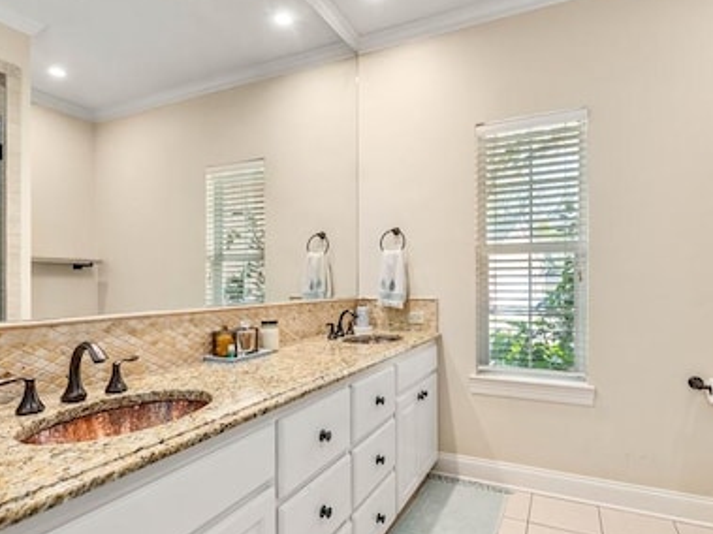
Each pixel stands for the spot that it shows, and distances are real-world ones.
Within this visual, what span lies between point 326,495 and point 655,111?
2288 millimetres

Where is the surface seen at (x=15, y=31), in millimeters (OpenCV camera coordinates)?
(-915, -633, 1246)

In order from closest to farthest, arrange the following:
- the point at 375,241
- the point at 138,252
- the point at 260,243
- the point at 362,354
the point at 138,252
the point at 362,354
the point at 260,243
the point at 375,241

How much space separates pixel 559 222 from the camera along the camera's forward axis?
2370 mm

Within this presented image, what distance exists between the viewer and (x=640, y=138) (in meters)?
2.18

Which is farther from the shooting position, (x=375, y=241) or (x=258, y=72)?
(x=375, y=241)

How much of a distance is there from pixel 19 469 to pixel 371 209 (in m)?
2.32

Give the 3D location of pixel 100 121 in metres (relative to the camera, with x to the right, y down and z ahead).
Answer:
(-0.81, -0.46, 1.46)

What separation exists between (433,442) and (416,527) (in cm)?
53

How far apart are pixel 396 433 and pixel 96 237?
4.65 feet

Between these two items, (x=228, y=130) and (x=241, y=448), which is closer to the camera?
(x=241, y=448)

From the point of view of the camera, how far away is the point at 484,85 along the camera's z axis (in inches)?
100

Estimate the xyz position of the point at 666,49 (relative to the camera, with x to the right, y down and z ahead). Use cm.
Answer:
(151, -105, 214)

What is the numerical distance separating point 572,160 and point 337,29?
5.02 ft

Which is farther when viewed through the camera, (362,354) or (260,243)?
(260,243)

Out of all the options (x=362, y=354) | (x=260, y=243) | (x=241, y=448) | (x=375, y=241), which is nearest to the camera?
(x=241, y=448)

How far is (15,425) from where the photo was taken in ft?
3.28

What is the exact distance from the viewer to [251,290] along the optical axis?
2113 mm

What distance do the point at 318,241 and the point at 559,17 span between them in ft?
5.85

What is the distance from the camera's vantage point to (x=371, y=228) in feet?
9.35

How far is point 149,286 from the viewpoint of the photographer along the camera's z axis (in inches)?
62.8

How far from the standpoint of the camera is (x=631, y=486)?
2166mm

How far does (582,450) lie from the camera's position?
7.45 feet
